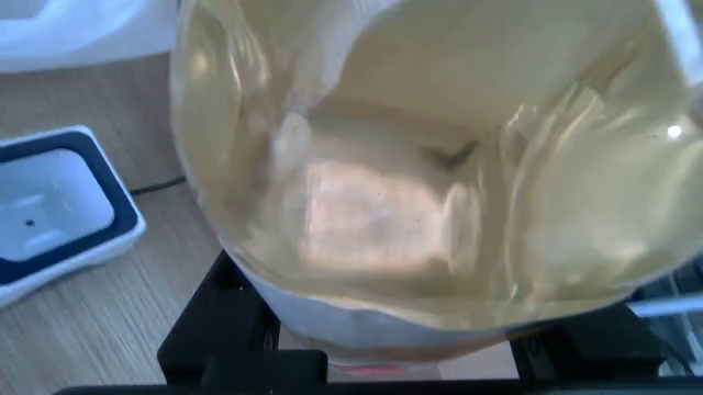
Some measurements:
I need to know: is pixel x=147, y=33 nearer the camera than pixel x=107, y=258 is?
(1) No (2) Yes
(1)
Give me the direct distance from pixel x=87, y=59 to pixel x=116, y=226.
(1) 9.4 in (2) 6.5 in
(2)
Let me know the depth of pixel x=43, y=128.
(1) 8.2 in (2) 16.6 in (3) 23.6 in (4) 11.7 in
(4)
